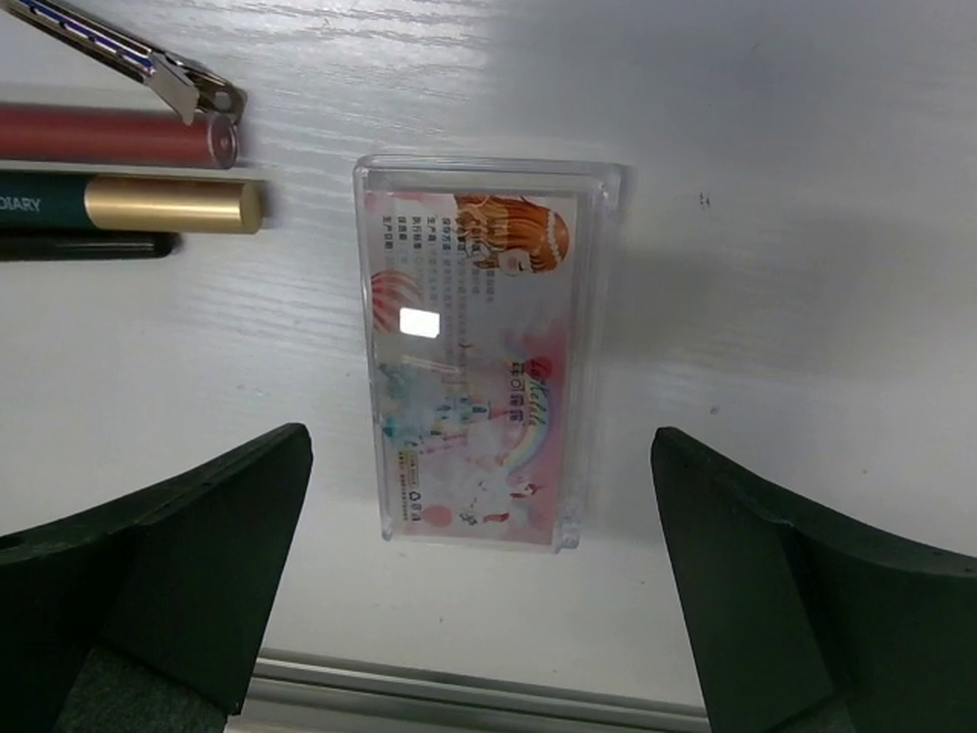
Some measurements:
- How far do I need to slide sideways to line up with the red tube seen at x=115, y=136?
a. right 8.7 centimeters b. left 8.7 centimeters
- b.
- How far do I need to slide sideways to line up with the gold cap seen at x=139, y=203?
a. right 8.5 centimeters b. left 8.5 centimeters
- b.
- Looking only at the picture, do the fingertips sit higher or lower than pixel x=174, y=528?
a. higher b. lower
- a.
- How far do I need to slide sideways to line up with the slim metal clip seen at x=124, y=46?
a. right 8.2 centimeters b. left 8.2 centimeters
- b.
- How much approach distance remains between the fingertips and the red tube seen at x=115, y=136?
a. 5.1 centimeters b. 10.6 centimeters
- a.
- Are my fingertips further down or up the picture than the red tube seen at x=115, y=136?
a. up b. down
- b.
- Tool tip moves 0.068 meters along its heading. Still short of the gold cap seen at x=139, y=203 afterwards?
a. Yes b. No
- b.
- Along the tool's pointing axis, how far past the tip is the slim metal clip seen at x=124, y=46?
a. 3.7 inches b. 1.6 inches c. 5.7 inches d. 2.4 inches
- d.
